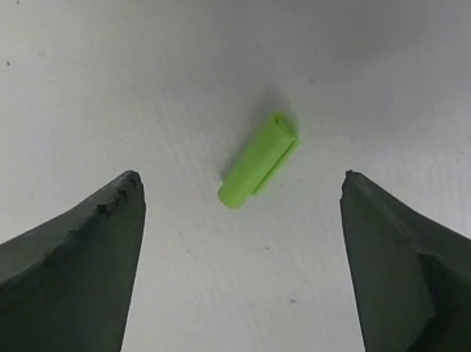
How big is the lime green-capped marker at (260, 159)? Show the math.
Actual size ≈ 4.1 cm
Endpoints: (225, 204), (291, 122)
Apparent size = √((291 - 225)² + (204 - 122)²) = 105 px
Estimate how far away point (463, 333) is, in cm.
6.7
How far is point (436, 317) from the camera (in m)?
0.08
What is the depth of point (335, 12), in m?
0.16
